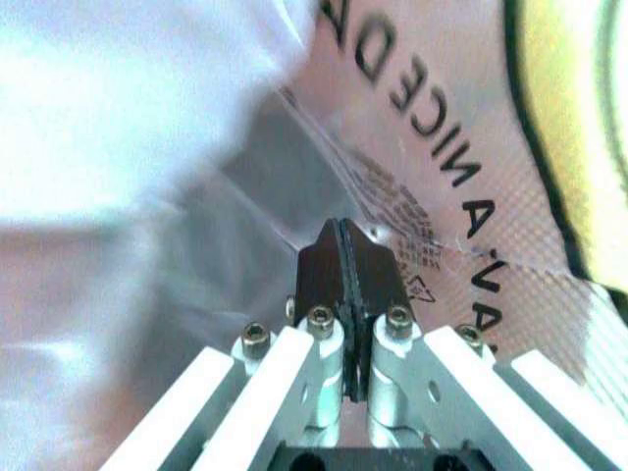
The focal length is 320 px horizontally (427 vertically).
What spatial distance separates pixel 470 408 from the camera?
0.206 ft

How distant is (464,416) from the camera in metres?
0.065

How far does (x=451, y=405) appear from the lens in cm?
6.9
